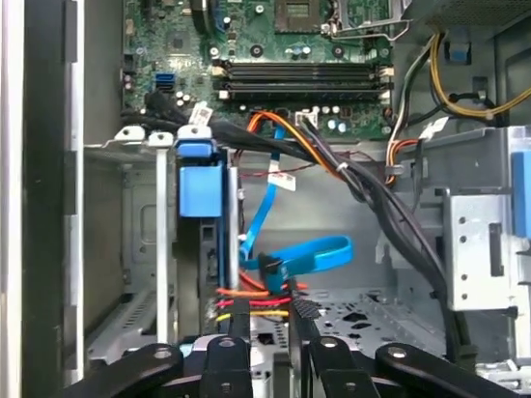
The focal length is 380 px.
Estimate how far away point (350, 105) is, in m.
0.349
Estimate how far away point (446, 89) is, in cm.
36.4
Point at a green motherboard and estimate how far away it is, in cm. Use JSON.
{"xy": [263, 41], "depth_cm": 34.9}
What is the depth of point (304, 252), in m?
0.230
